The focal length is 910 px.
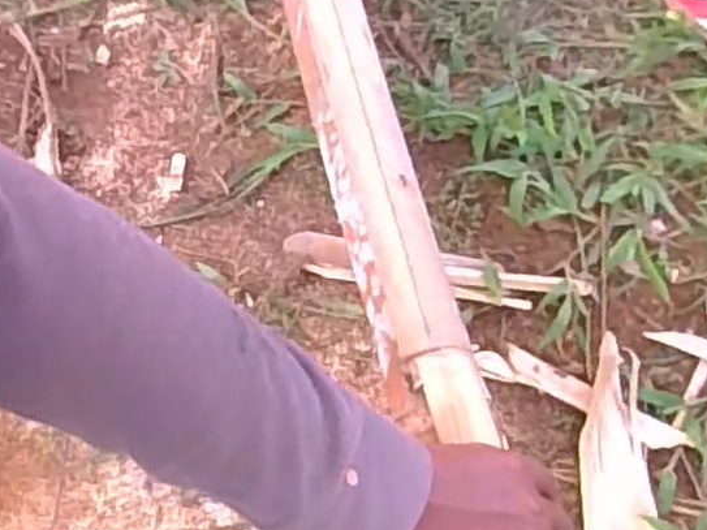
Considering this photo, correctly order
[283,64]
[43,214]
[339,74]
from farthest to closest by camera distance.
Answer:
[283,64], [339,74], [43,214]

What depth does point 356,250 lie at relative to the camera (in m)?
0.56

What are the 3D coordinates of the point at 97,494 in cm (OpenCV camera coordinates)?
(-17.0, 15.2, 58.1)

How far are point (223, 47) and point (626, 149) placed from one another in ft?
1.12

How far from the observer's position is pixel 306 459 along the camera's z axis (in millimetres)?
365

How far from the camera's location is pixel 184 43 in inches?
30.54

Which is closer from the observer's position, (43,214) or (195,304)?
(43,214)

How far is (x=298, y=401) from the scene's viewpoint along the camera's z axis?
1.192 ft

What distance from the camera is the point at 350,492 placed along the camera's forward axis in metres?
0.38

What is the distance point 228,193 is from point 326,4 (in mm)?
160

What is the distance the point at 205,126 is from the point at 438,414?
371 mm

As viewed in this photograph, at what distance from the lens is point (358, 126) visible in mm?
581

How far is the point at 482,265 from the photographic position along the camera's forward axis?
69.9cm

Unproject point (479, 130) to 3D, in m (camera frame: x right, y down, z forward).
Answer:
(0.098, -0.104, 0.739)

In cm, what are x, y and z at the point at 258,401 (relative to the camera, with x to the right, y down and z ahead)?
(-3.7, 5.3, 34.6)

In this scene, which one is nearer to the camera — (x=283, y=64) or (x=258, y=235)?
(x=258, y=235)

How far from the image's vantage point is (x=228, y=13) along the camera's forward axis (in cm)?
79.1

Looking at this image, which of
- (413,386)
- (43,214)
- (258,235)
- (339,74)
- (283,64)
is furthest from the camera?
(283,64)

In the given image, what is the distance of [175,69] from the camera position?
2.504 feet

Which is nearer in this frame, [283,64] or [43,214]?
[43,214]

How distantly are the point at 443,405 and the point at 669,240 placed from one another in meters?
0.34

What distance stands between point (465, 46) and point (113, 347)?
0.56 metres

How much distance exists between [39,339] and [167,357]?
46 mm
